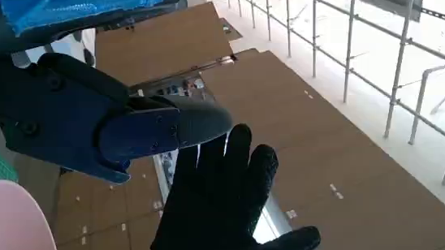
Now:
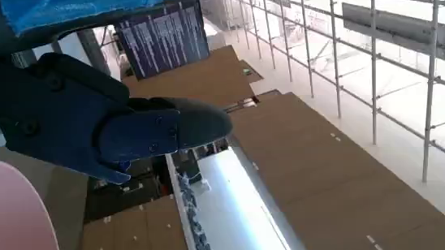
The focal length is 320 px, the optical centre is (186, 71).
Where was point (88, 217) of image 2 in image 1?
[65, 169]
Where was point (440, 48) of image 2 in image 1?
[416, 10]
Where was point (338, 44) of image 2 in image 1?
[318, 3]
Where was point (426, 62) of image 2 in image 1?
[401, 24]
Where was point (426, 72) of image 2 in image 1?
[400, 34]
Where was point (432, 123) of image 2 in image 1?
[399, 83]
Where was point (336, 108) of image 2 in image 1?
[311, 68]
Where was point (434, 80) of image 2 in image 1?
[406, 42]
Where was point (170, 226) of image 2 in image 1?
[145, 176]
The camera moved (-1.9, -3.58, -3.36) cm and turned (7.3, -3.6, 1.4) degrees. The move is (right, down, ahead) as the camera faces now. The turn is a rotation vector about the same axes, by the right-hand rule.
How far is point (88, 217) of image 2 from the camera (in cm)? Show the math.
Match in image 1: (65, 169)
Lens distortion: small
Without the rotation = (65, 169) rotated by (-7.3, 3.6, -1.4) degrees = (85, 216)
Parallax in x = 85 − 88 = -3 px, too small to triangulate
Depth by eye ≈ 269.4 cm
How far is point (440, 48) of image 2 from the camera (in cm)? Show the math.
Match in image 1: (416, 10)
Lens distortion: small
Without the rotation = (416, 10) rotated by (-7.3, 3.6, -1.4) degrees = (442, 44)
Parallax in y = 44 − 48 = -4 px, too small to triangulate
Depth by eye ≈ 244.4 cm
